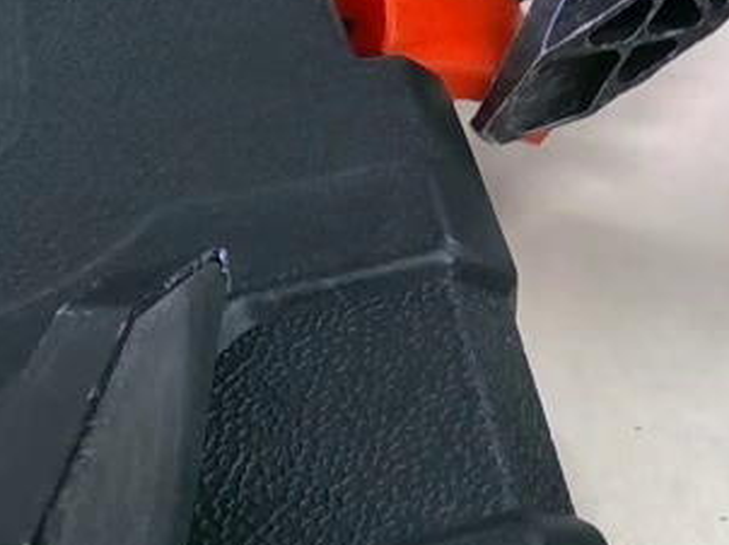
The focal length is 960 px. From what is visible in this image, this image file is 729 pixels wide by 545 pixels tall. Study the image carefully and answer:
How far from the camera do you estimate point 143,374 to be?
0.265ft

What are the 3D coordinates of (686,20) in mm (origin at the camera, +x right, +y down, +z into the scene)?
(50, -39, 142)

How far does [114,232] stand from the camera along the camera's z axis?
118 millimetres

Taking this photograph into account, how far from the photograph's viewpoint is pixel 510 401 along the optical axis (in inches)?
4.33

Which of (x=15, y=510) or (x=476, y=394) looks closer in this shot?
(x=15, y=510)

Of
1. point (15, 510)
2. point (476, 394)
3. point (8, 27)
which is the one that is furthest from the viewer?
point (8, 27)

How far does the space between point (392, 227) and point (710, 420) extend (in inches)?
2.97

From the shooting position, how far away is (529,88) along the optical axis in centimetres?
14.6

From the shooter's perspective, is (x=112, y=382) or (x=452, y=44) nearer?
(x=112, y=382)

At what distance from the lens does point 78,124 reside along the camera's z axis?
12.7cm

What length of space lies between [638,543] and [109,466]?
0.327 ft

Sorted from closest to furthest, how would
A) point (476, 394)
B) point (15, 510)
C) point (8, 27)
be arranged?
point (15, 510) < point (476, 394) < point (8, 27)

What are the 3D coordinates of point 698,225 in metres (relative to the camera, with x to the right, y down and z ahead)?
(0.067, -0.009, 0.185)

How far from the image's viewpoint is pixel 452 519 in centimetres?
9.9

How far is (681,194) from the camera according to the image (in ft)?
0.62

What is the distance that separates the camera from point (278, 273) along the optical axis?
0.377 ft

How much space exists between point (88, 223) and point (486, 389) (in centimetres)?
5.2

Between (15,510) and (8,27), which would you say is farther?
(8,27)

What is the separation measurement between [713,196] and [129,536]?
0.15 m

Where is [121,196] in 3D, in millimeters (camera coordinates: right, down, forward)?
(-30, -10, 121)

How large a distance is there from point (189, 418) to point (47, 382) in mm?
20

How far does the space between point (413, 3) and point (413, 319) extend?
0.06 m

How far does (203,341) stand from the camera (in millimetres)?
98
